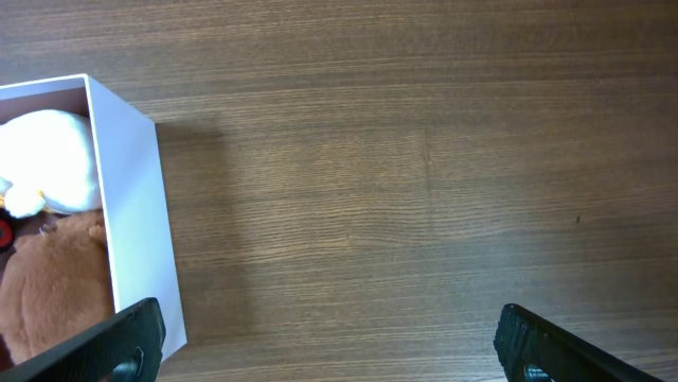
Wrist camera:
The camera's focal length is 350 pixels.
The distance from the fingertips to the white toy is 23 cm.
